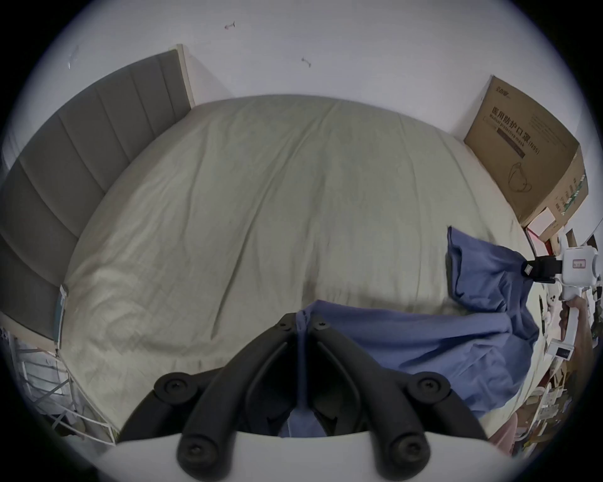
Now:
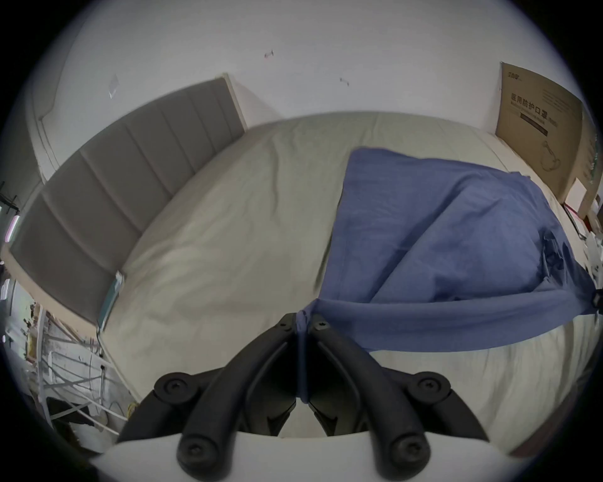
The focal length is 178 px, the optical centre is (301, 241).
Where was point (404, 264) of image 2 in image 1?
hidden
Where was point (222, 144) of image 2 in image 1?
[162, 125]
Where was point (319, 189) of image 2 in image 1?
[235, 202]
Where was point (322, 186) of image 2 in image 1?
[240, 199]
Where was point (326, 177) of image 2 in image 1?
[247, 184]
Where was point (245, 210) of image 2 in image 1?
[159, 225]
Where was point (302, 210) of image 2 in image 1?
[211, 232]
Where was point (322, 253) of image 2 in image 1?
[223, 292]
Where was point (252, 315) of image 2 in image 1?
[164, 351]
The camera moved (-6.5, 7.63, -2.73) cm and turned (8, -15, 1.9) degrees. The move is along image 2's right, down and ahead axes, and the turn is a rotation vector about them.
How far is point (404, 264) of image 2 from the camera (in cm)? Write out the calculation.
Match in image 1: hidden, so can't triangulate
Depth ~ 17.0 cm
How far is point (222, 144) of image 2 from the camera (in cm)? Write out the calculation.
Match in image 1: (162, 125)
Lens distortion: too large to triangulate
Depth ~ 69.5 cm
